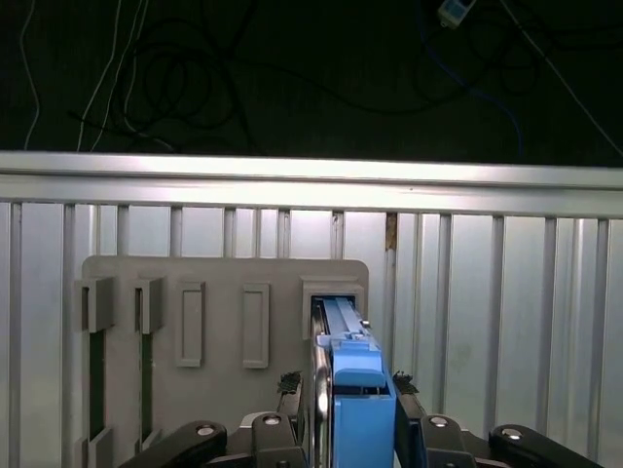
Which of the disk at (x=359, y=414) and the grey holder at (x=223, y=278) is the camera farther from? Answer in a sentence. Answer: From the camera's viewpoint, the farther of the disk at (x=359, y=414) and the grey holder at (x=223, y=278) is the grey holder.
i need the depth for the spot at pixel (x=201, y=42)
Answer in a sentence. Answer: The depth of the spot at pixel (x=201, y=42) is 109.1 cm.
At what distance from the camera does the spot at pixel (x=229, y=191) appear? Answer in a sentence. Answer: The z-distance from the camera to the spot at pixel (x=229, y=191) is 28.3 cm.
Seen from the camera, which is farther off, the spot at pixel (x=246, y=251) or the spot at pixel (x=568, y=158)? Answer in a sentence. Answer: Of the spot at pixel (x=246, y=251) and the spot at pixel (x=568, y=158), the more remote from the camera is the spot at pixel (x=568, y=158).
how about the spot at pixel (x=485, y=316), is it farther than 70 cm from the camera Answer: no
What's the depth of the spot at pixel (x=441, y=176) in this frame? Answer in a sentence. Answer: In camera coordinates, the spot at pixel (x=441, y=176) has a depth of 28.2 cm.
